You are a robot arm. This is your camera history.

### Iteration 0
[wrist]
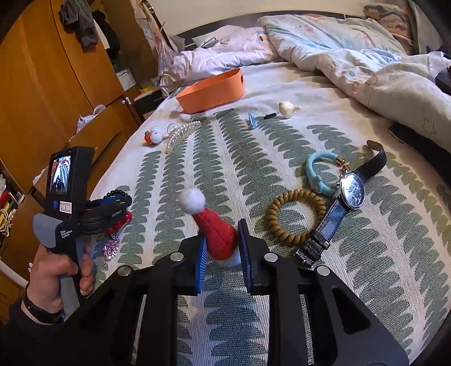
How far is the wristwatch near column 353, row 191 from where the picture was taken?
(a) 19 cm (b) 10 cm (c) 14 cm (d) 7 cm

c


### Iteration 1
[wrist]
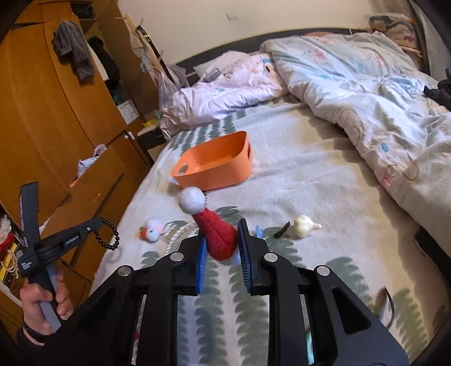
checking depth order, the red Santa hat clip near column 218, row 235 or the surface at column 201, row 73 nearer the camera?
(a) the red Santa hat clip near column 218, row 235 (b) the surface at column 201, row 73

a

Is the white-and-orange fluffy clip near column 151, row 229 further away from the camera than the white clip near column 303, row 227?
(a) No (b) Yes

b

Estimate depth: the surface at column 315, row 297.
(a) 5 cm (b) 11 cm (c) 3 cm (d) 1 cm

a

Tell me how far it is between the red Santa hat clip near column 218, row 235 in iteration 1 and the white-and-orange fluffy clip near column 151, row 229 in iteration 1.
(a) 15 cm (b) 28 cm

b


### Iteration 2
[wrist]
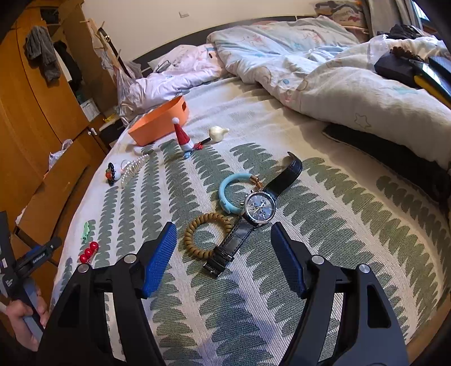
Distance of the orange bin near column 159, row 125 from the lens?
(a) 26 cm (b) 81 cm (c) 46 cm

c

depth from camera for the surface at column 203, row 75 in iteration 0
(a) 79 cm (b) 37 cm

a


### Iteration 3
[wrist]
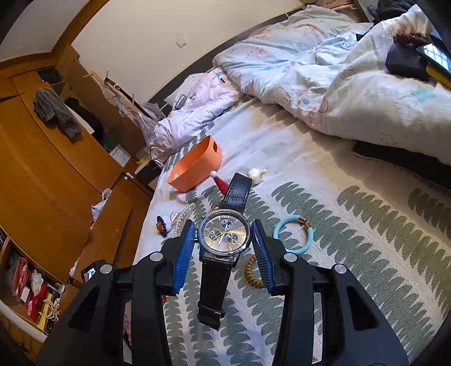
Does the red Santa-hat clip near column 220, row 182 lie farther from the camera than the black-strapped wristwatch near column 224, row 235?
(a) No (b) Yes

b

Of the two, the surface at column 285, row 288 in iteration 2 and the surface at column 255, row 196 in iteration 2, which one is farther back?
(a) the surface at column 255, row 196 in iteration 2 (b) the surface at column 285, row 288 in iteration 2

a

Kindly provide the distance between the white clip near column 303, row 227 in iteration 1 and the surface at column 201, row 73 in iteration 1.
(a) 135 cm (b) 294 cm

a

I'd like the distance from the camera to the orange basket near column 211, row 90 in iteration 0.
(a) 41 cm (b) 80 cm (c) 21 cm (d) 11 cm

a

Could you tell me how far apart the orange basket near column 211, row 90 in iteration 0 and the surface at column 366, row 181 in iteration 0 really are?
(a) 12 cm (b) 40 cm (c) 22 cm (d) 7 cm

b

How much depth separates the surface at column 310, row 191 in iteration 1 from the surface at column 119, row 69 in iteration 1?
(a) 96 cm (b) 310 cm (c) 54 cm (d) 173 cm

a

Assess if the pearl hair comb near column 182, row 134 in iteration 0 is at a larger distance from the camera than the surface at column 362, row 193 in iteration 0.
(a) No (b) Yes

b

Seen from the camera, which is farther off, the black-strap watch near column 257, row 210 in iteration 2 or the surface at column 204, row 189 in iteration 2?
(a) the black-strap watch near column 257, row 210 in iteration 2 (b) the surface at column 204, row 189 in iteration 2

b

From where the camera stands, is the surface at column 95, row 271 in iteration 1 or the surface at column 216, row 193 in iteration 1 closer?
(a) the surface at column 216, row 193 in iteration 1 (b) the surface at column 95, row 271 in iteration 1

a

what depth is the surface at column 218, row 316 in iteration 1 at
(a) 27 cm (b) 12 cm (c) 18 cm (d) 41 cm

c

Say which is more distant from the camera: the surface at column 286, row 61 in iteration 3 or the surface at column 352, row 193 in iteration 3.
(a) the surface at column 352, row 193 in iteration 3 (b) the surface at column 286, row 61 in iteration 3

b

